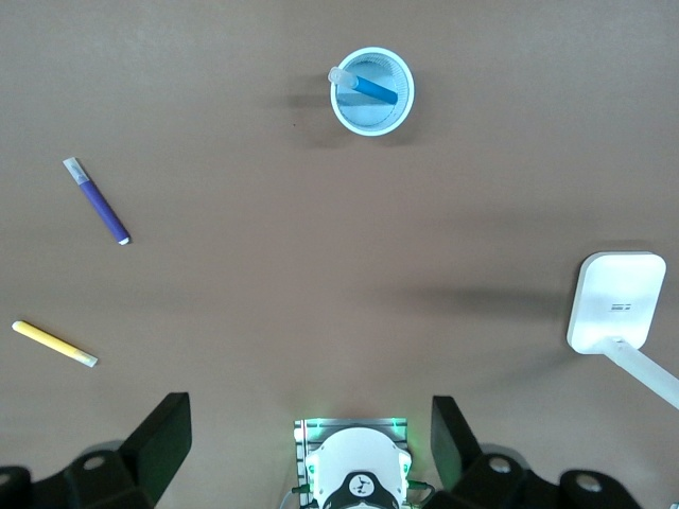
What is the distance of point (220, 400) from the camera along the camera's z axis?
0.697 meters

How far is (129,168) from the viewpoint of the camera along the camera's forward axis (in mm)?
563

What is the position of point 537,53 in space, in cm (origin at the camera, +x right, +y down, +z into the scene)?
(24.7, -25.7, 51.4)

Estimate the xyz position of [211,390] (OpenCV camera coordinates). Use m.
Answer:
(-0.220, 0.227, 0.690)

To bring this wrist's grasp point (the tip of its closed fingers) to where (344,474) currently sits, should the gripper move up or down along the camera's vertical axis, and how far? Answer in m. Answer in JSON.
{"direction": "down", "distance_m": 0.277}

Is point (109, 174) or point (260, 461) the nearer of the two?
point (109, 174)

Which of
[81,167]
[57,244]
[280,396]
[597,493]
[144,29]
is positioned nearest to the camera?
[597,493]

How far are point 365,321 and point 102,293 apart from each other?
40.9 centimetres

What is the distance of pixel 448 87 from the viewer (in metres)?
0.529

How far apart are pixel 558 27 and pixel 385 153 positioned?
26.0 cm

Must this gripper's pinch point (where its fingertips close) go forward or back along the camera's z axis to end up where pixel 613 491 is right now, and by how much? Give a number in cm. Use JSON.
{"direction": "back", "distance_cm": 7.1}

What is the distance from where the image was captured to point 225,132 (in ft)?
1.794

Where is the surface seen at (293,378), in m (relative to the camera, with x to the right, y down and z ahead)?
(-0.081, 0.203, 0.682)

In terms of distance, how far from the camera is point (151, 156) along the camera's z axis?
1.829ft

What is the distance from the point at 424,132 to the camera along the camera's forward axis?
54.7cm

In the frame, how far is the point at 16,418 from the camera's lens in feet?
2.324

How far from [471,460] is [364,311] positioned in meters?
0.528

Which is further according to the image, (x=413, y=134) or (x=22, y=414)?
(x=22, y=414)

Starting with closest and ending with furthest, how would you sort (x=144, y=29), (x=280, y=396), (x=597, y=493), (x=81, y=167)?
1. (x=597, y=493)
2. (x=144, y=29)
3. (x=81, y=167)
4. (x=280, y=396)

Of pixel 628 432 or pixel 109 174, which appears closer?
pixel 109 174

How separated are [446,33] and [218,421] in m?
0.694

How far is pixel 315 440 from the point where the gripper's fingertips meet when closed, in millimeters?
625

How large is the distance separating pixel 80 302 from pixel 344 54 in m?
0.538

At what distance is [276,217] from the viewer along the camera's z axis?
588 mm

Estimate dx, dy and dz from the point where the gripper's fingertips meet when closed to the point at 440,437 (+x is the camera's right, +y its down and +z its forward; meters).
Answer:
(0.043, 0.000, -0.030)

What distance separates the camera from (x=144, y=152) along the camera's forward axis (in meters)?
0.555

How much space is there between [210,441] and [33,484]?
697 millimetres
